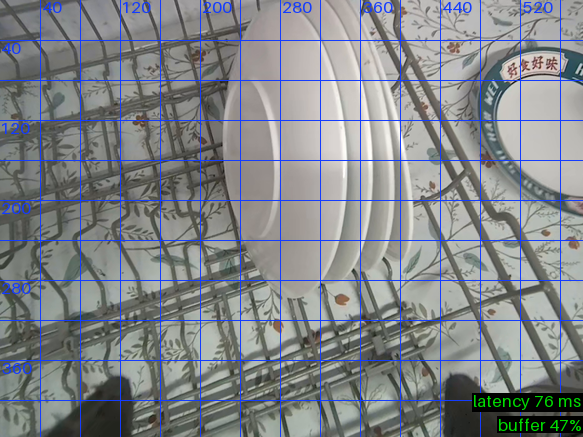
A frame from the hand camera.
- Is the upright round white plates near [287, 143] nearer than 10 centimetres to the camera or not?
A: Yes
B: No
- B
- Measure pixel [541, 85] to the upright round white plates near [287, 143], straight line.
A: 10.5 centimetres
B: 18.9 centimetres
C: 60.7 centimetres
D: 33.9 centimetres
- D
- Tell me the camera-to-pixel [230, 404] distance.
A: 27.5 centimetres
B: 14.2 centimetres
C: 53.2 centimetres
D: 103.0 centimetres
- A
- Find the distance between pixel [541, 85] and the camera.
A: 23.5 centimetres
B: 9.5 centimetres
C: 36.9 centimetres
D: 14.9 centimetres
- C
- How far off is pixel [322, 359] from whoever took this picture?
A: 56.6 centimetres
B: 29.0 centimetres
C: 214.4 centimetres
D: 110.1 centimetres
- B
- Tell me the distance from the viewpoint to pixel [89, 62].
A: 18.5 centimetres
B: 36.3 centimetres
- B
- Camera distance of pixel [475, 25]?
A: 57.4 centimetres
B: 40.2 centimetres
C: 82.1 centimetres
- B
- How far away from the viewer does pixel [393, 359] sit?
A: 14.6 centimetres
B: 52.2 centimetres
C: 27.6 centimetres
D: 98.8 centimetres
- C
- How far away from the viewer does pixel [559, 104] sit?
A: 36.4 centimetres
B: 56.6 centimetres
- A
